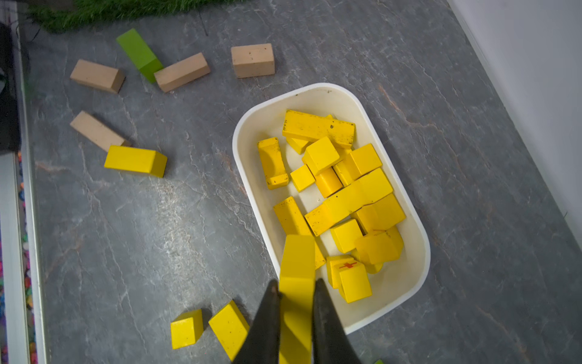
> how wide the long bar @ (135,161) is?
Roughly 0.029 m
> Give the 3D distance separating the shorter bar @ (229,328) and the desk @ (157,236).
Roughly 0.142 m
